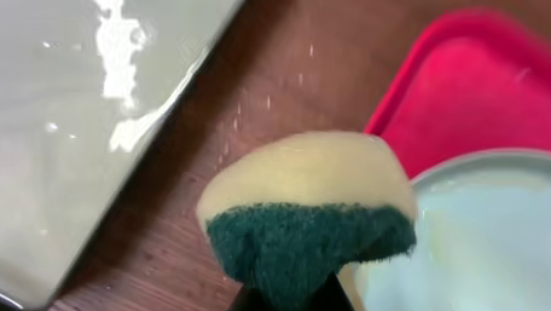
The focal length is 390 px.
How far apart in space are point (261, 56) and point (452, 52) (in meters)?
0.13

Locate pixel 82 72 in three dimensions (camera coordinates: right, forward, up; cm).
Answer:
(-11.4, 23.5, 5.0)

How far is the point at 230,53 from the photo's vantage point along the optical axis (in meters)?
0.25

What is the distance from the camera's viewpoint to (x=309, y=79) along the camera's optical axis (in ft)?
0.82

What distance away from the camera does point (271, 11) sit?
0.826 ft

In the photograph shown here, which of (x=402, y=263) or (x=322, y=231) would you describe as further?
(x=402, y=263)

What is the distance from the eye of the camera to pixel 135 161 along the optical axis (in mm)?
231

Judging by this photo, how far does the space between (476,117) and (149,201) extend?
21.5 cm

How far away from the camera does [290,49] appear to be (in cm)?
25.0

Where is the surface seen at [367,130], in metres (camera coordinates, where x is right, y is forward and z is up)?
(0.058, 0.243, 0.016)

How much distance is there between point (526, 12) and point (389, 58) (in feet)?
0.36

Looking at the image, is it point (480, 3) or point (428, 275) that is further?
point (480, 3)

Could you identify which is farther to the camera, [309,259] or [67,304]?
[67,304]

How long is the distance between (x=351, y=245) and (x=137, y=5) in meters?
0.22

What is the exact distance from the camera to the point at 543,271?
22.3cm

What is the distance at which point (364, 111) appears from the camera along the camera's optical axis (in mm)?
250

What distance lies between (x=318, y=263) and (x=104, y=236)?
18.9cm

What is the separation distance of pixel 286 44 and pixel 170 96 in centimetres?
8.0

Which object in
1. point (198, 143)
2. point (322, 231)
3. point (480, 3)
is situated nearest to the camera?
point (322, 231)

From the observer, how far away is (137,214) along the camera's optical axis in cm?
23.3

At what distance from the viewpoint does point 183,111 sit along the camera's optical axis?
0.791 ft

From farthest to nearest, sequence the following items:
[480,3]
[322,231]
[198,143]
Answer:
[480,3]
[198,143]
[322,231]

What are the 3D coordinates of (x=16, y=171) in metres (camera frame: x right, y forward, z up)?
(-0.146, 0.228, -0.009)
